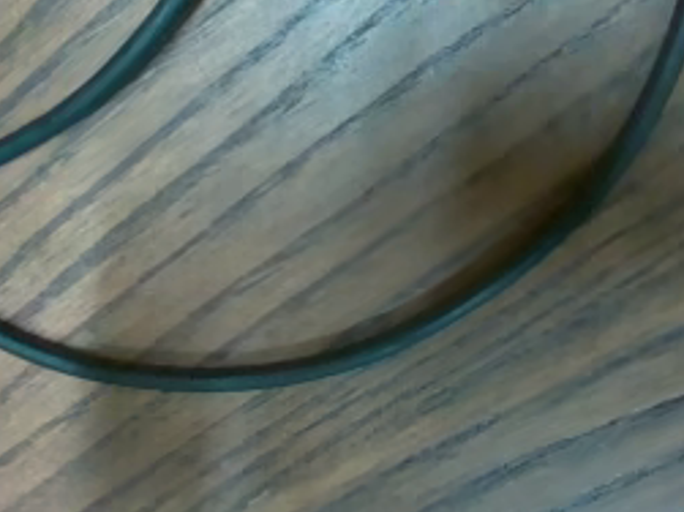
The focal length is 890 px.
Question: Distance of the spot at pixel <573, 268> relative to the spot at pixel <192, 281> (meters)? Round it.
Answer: 0.06 m

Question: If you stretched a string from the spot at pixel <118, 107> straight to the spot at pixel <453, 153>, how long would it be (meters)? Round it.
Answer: 0.06 m

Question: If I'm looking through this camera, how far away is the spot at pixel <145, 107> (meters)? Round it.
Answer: 0.15 m

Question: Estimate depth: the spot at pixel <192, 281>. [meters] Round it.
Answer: 0.15 m

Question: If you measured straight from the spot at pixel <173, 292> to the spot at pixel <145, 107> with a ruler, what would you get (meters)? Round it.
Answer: 0.03 m

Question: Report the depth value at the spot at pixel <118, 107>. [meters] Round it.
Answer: 0.15 m

